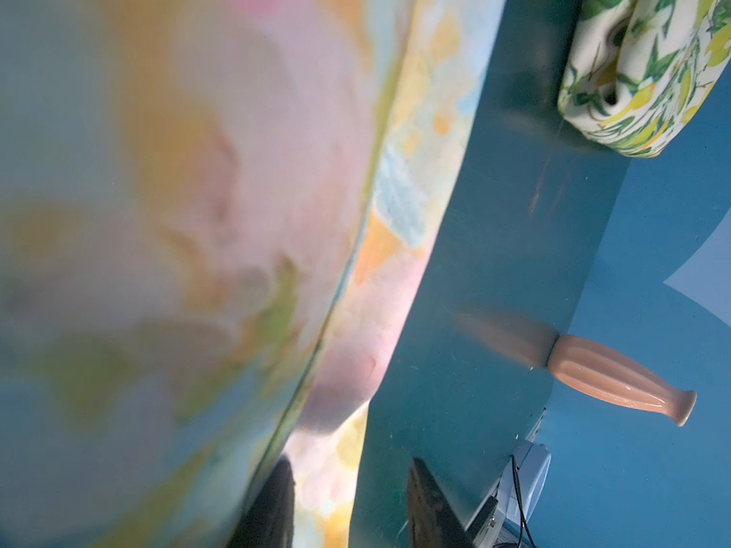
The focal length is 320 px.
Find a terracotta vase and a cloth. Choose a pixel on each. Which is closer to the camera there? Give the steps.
Terracotta vase: pixel (584, 364), depth ≈ 38.0 cm
Cloth: pixel (662, 24), depth ≈ 12.7 cm
Depths: 12.7 < 38.0
Closer: cloth
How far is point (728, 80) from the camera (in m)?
0.354
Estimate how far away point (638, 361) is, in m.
0.464
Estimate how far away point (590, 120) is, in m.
0.146
